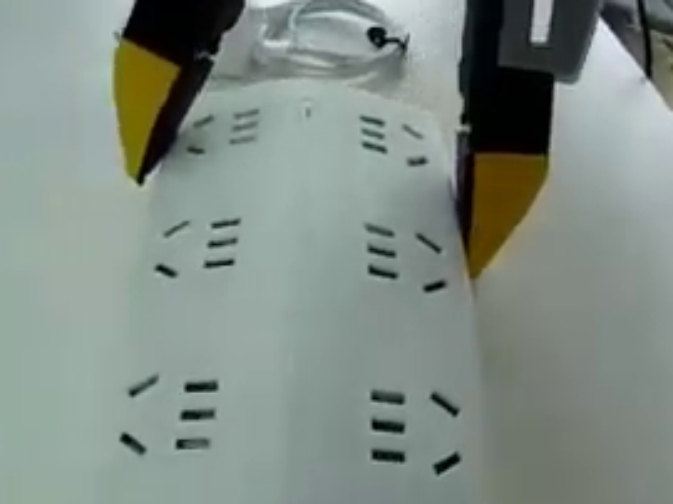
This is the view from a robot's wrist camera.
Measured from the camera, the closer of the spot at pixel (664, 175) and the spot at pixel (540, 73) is the spot at pixel (540, 73).
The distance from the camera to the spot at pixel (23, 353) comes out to 135 mm.
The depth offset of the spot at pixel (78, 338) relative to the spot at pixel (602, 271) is -35 mm.
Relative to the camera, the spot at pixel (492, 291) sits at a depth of 165 mm.
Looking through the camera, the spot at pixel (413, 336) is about 122 mm away.
